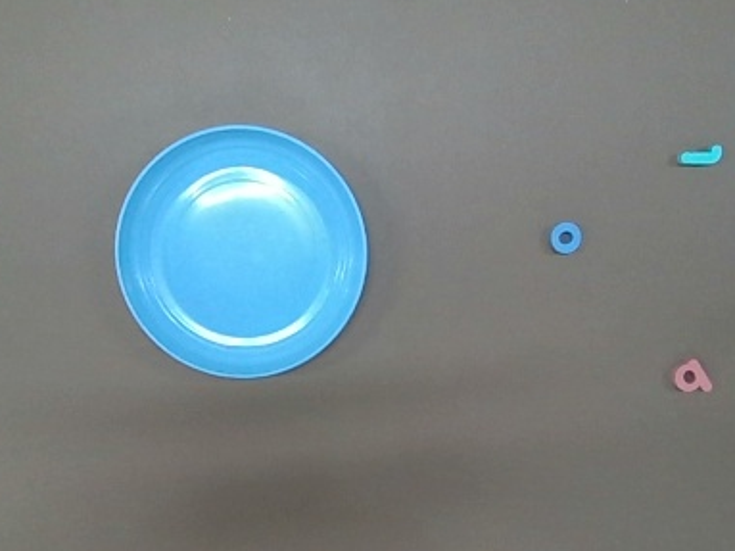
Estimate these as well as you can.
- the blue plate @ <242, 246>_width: 20 cm
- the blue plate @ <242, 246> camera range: 60 cm
